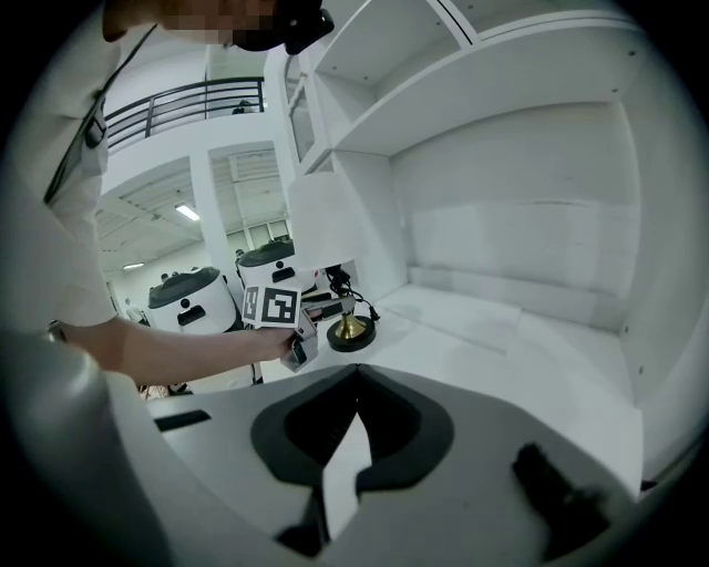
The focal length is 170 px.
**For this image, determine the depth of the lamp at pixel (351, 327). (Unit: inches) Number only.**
16

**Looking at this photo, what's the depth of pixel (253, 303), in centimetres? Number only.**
23

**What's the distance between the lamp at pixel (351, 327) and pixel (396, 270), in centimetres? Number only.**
30

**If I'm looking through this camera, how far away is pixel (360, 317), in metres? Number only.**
0.47

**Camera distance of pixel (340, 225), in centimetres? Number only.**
29

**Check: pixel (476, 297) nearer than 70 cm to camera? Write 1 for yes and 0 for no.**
1

